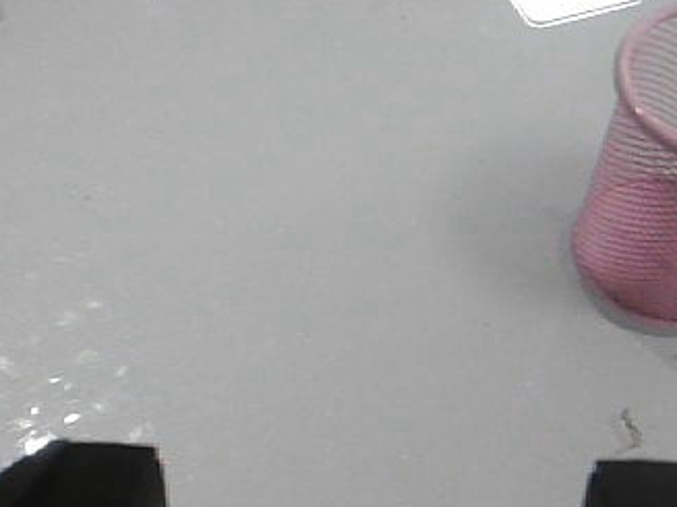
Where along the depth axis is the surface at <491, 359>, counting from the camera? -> 397 millimeters from the camera.
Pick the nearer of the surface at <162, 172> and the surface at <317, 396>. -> The surface at <317, 396>, it seems.
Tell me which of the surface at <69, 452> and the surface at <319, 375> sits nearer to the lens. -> The surface at <69, 452> is in front.
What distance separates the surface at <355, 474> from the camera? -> Looks like 366 millimeters.
